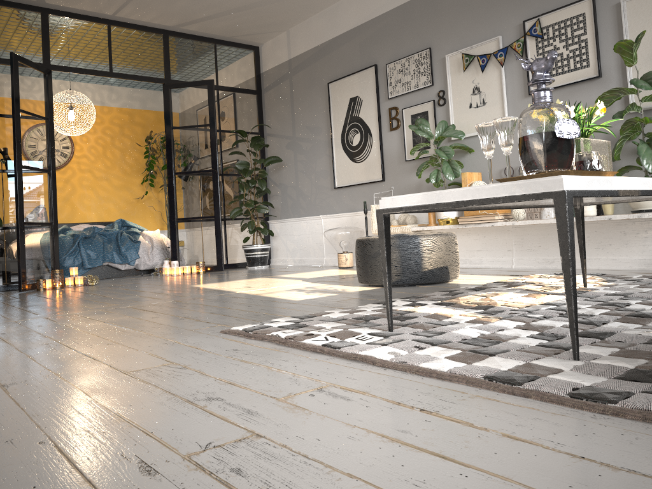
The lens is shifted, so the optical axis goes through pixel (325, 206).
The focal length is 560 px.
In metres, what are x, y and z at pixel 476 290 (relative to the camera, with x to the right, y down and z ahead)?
(0.83, 0.47, 3.10)

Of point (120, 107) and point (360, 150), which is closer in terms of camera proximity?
point (360, 150)

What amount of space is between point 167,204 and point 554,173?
323 inches

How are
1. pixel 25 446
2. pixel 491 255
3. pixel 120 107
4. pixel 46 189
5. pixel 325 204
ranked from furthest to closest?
1. pixel 120 107
2. pixel 325 204
3. pixel 46 189
4. pixel 491 255
5. pixel 25 446

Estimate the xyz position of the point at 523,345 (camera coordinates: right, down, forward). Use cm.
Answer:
(60, 42, 170)

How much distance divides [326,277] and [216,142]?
2.66 m

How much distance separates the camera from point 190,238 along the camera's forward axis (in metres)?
6.76

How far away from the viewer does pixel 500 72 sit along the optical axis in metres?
4.74

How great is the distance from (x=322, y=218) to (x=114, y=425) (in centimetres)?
548

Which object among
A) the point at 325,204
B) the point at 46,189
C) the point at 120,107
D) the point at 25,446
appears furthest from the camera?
the point at 120,107

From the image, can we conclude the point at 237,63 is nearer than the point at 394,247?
No

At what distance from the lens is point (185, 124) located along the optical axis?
268 inches

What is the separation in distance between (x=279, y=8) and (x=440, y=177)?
288 centimetres

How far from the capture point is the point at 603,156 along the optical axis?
2.15m

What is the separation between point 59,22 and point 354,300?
197 inches

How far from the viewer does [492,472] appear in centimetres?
89

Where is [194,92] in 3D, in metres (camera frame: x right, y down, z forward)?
(-1.59, -1.38, 6.82)

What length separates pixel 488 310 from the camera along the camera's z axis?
2424 millimetres

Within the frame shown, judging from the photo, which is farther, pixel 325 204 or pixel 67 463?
pixel 325 204

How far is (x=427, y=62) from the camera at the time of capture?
5.36 m

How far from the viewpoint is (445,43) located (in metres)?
5.22

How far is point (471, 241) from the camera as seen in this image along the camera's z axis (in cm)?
503

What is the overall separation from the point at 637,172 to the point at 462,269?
160cm
